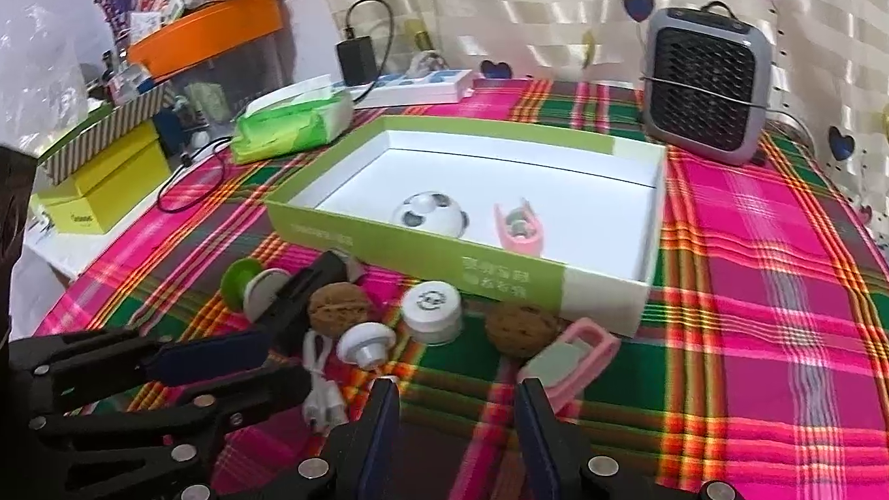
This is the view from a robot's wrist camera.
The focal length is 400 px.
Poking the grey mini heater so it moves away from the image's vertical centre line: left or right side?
left
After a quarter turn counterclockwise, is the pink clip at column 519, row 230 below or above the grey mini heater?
below
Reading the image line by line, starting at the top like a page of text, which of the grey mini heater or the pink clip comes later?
the pink clip
